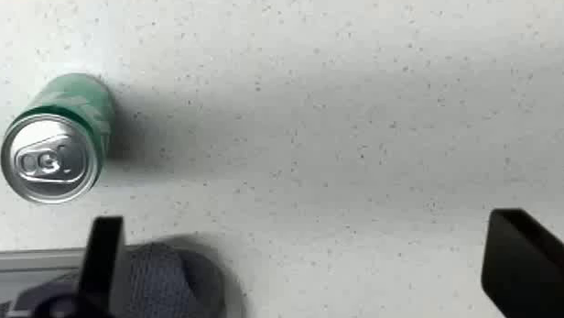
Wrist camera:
What's the depth of the surface at (x=314, y=293) in this frame? 52.1 cm
The surface at (x=160, y=189) — depth? 47.5 cm
What's the camera's distance to the surface at (x=439, y=73)? 48.2 cm
the depth at the surface at (x=387, y=204)? 50.7 cm
How far does the camera sit from the surface at (x=139, y=58)? 44.4 cm
Tell me the distance between the camera and the surface at (x=561, y=55). 49.2 cm
Where along the depth axis is the surface at (x=427, y=40), counting from the camera? 47.3 cm
